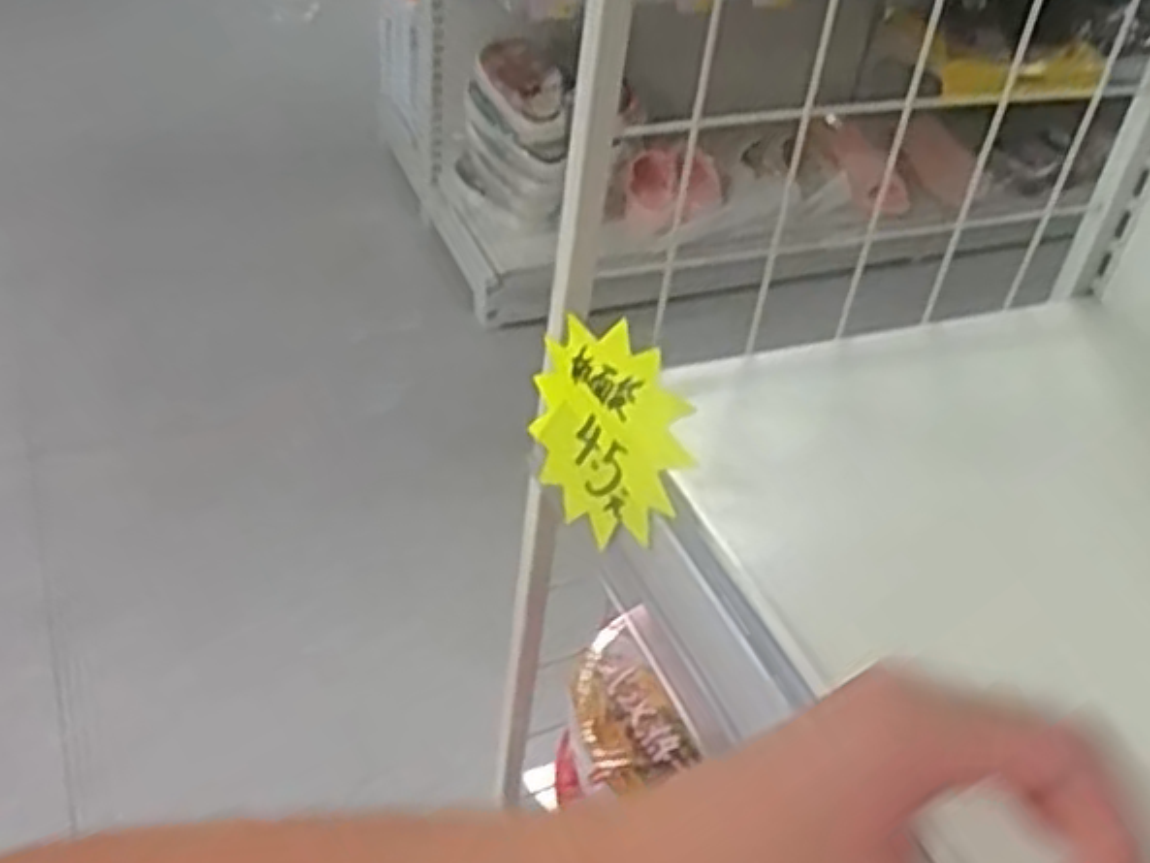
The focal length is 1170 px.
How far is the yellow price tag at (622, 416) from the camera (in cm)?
48.1
